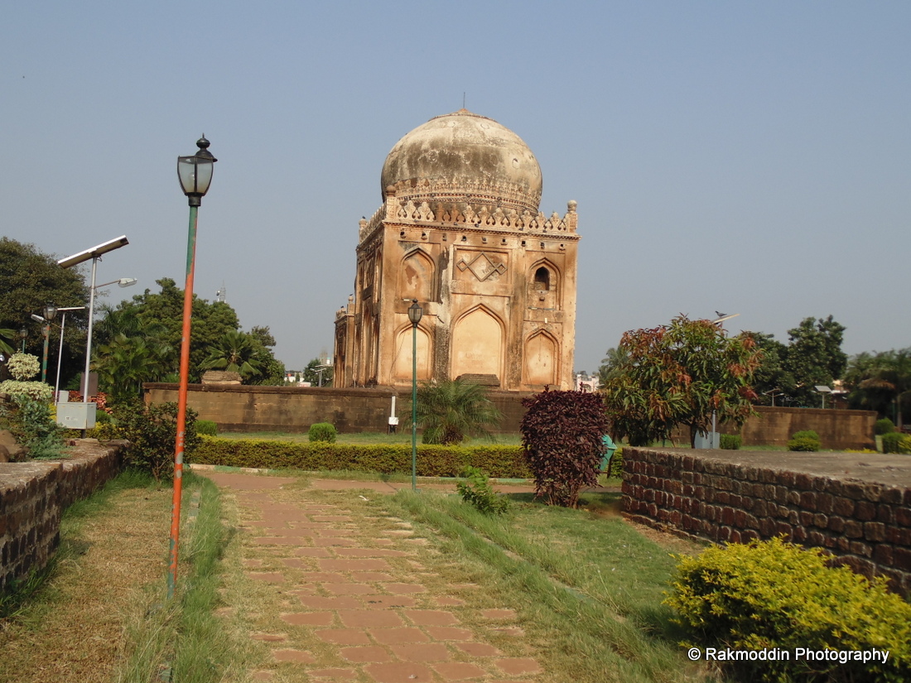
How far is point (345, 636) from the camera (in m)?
5.12
